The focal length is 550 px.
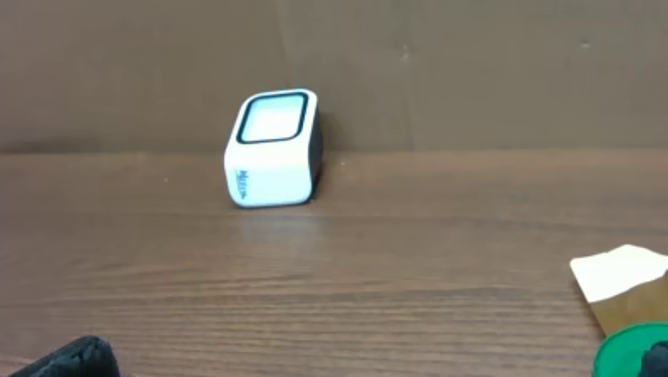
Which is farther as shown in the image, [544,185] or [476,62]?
[476,62]

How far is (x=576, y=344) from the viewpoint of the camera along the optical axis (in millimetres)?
332

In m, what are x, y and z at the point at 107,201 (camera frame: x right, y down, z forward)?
(-0.261, 0.015, 0.659)

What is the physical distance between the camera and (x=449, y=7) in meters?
0.56

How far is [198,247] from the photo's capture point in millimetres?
527

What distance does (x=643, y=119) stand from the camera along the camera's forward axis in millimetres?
535

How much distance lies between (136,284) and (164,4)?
371 millimetres

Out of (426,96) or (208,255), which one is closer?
(208,255)

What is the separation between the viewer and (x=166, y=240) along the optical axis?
55.2 centimetres

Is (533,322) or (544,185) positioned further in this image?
(544,185)

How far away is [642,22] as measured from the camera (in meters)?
0.49

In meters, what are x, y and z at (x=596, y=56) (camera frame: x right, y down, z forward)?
(0.267, -0.134, 0.524)

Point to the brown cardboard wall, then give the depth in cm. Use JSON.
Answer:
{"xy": [605, 4], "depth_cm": 49.9}

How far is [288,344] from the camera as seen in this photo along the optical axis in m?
0.38

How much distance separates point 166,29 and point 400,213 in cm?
40.2

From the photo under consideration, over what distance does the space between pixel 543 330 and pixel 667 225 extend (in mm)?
166

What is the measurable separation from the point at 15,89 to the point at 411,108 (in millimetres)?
622

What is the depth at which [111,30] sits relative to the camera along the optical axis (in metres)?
0.74
